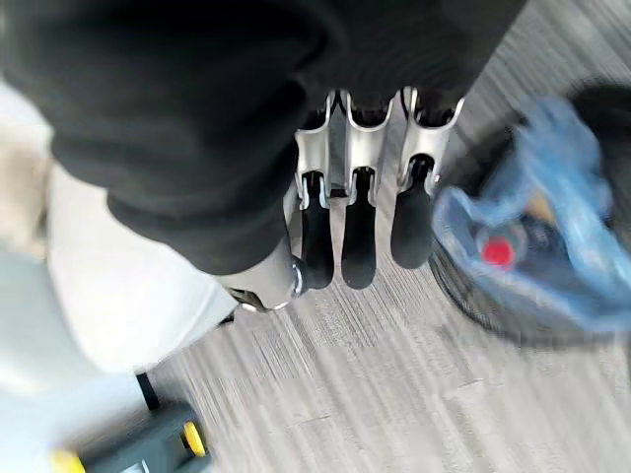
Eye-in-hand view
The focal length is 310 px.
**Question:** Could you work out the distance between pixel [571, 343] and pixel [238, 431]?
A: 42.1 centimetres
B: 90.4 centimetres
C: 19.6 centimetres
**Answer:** B

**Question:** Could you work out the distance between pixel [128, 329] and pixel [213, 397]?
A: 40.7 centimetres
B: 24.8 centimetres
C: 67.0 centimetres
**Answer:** C

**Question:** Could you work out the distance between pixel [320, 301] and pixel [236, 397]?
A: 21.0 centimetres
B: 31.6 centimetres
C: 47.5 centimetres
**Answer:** C

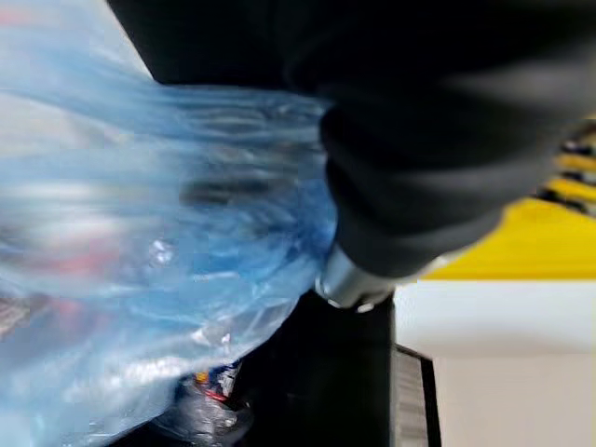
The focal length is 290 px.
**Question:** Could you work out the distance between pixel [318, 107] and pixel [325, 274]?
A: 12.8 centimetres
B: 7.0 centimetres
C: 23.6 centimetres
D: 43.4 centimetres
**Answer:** B

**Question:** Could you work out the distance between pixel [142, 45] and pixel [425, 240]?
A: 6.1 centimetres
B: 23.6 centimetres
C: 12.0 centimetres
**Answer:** C

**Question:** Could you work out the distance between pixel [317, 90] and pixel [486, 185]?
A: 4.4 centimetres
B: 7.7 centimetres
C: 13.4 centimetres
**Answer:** A

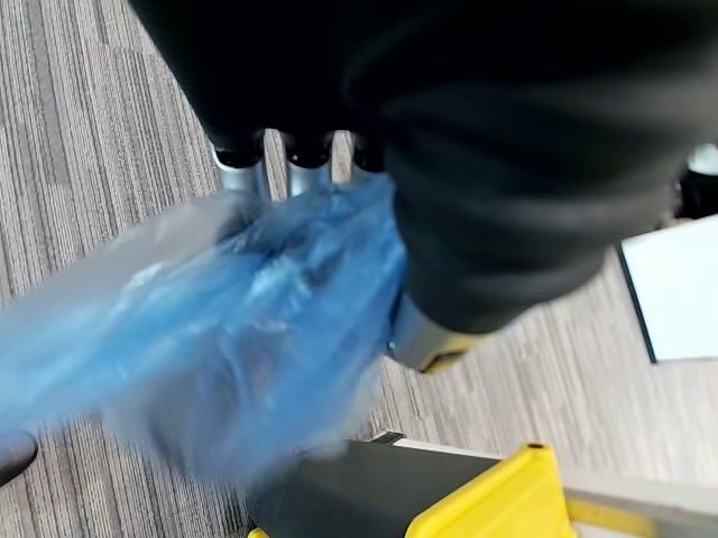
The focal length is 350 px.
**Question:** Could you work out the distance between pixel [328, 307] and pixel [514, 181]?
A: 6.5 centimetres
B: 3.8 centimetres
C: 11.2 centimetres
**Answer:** A

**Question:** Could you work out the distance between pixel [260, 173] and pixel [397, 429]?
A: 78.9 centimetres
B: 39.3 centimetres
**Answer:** A

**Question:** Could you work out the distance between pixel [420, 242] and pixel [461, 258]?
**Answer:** 1.0 centimetres

